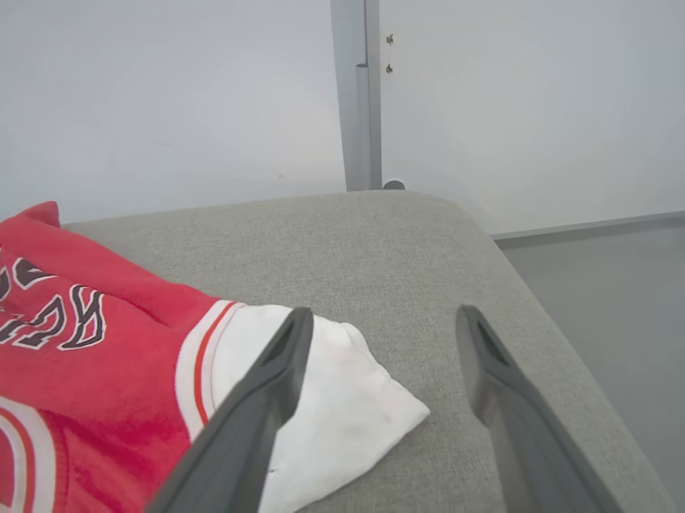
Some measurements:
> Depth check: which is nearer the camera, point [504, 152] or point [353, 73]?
point [353, 73]
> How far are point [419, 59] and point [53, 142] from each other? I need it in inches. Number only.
20.5
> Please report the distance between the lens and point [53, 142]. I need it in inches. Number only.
19.0
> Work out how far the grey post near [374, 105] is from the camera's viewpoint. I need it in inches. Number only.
21.9
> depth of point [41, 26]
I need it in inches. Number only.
15.8
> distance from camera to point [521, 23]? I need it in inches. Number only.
20.1
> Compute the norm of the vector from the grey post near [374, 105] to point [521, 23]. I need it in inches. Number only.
10.2
